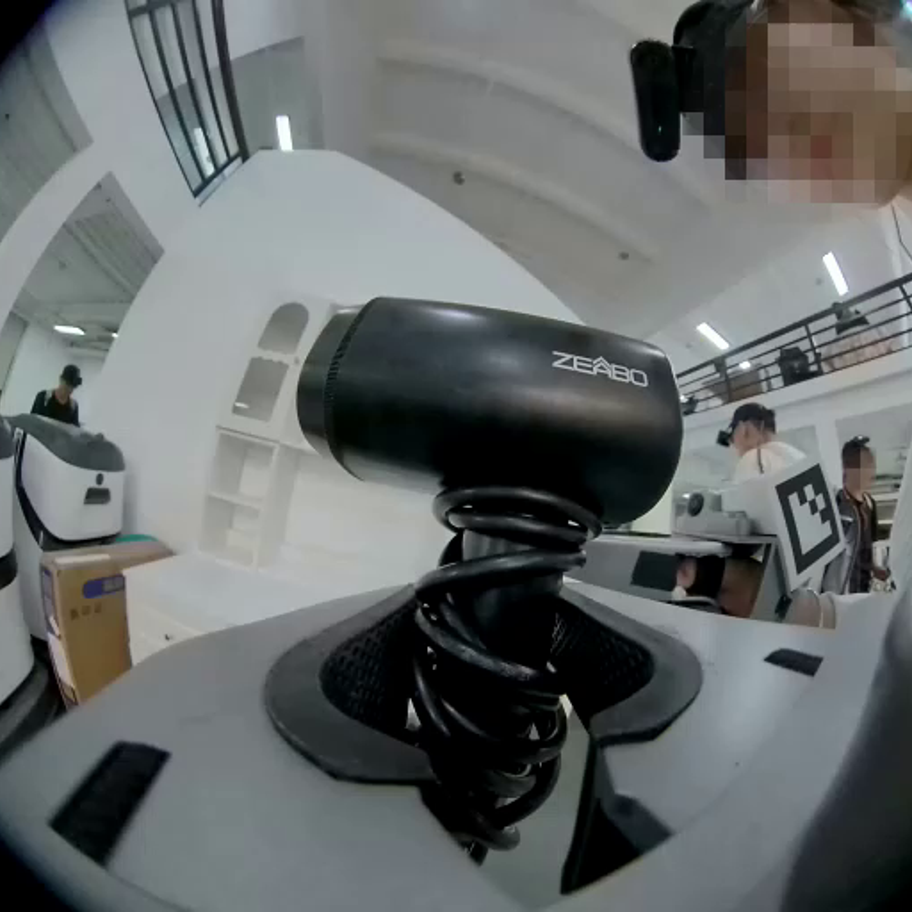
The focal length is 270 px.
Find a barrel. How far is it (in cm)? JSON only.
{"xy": [488, 407], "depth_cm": 8.4}
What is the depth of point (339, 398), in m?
0.088
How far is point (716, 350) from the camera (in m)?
3.596
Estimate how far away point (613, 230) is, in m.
3.450
